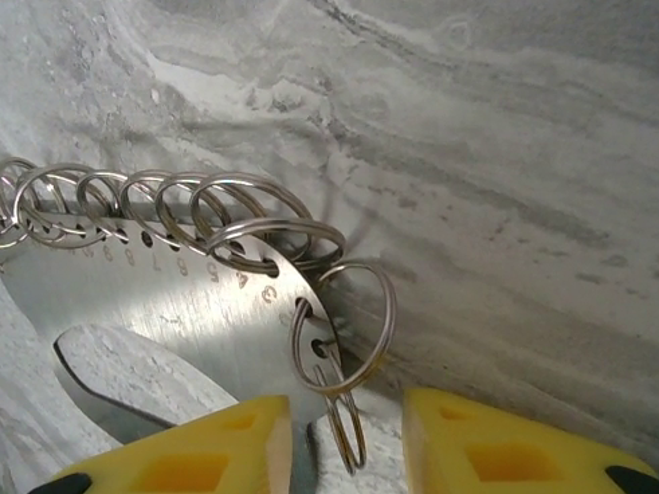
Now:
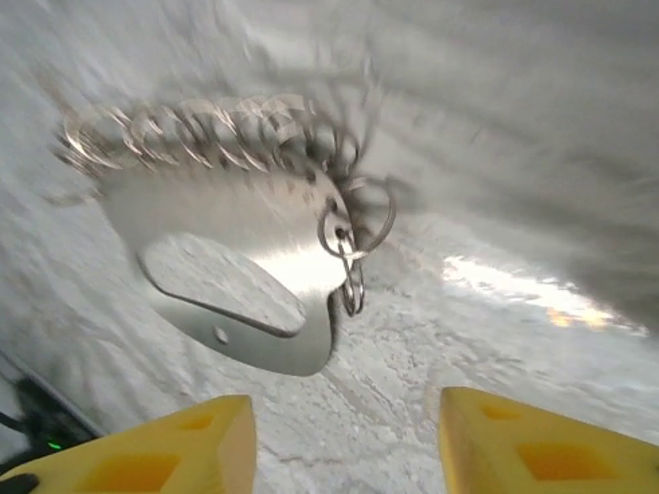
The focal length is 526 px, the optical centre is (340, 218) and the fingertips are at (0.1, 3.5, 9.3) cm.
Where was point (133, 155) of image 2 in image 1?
[28, 222]
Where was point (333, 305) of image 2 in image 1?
[313, 435]
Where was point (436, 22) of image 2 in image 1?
[426, 60]
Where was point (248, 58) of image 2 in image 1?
[157, 100]
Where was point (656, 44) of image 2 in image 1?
out of view
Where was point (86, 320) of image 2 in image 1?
out of view
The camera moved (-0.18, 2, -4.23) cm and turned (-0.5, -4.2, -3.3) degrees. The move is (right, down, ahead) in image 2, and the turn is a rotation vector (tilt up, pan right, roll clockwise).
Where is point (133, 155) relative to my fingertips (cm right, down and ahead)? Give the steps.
Match in image 1: (28, 222)
Lens distortion: small
With the camera's turn undone = (28, 222) rotated by (0.5, 4.2, 3.3) degrees = (78, 201)
Parallax in x = 78 - 133 = -55 px
Pixels from centre = 78 - 340 = -262 px
Depth = (focal length * move right - pixels from centre * move ahead) / parallax = (526 * (-0.18) - (-262) * (-4.23)) / (-55) = (-94.68 - 1108.26) / (-55) = -1202.94 / (-55) = 21.9 cm
Right of the camera = (x - centre x) * depth / focal length = (133 - 340) * 21.9 / 526 = -8.6 cm
Down from the camera = (y - centre y) * depth / focal length = (155 - 218) * 21.9 / 526 = -2.6 cm
Offset = (right, down, depth) - fingertips = (-8.6, -2.6, 21.9) - (0.1, 3.5, 9.3) = (-8.7, -6.1, 12.6) cm
Between the fingers? no
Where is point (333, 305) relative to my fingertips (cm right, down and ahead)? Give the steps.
Match in image 1: (313, 435)
Lens distortion: small
With the camera's turn undone = (313, 435) rotated by (0.5, 4.2, 3.3) degrees = (339, 428)
Parallax in y = 428 - 305 = 123 px
Pixels from centre = 428 - 218 = 210 px
Depth = (focal length * move down - pixels from centre * move ahead) / parallax = (526 * 2 - 210 * (-4.23)) / 123 = (1052 - (-888.3)) / 123 = 1940.3 / 123 = 15.8 cm
Right of the camera = (x - centre x) * depth / focal length = (333 - 340) * 15.8 / 526 = -0.2 cm
Down from the camera = (y - centre y) * depth / focal length = (305 - 218) * 15.8 / 526 = 2.6 cm
Offset = (right, down, depth) - fingertips = (-0.2, 2.6, 15.8) - (0.1, 3.5, 9.3) = (-0.3, -0.9, 6.5) cm
Between the fingers? no
